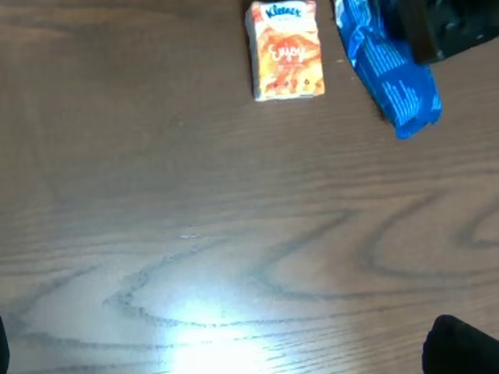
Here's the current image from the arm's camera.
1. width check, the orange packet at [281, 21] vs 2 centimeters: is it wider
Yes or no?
Yes.
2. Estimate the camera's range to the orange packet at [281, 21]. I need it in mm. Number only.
339
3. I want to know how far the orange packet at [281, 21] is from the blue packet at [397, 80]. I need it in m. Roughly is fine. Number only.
0.11
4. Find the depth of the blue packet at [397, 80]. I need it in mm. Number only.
354
